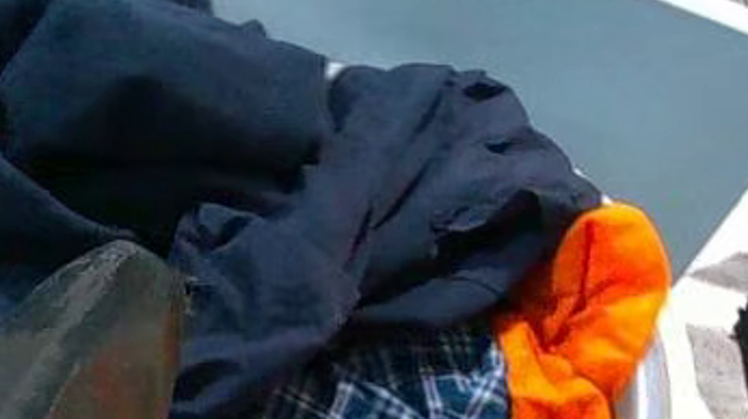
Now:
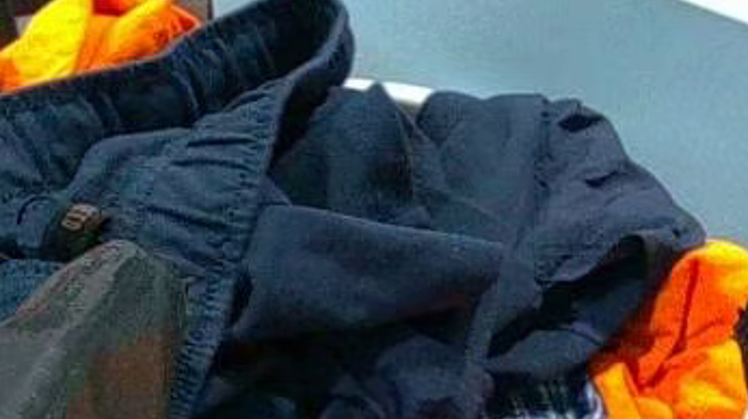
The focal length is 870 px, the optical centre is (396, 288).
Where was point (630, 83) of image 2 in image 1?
[537, 54]
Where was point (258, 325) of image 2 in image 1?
hidden
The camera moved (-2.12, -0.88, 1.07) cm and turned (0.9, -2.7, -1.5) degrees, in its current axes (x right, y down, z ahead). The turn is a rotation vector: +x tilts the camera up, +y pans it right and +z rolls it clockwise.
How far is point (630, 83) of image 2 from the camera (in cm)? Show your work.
Same point in image 1: (537, 54)
Lens distortion: small
Corrected for the turn = (537, 54) rotated by (-0.9, 2.7, 1.5) degrees = (585, 71)
Disparity in x = 585 - 630 = -45 px
Pixels from centre = 585 - 396 = 189 px
Depth = (focal length × move right - pixels from centre × move ahead) / disparity = (870 × (-2.12) - 189 × 1.07) / (-45) = (-1844.4 - 202.23) / (-45) = -2046.63 / (-45) = 45.5 cm
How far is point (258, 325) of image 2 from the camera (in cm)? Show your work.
Same point in image 1: hidden, so can't triangulate
Depth ≈ 27.3 cm
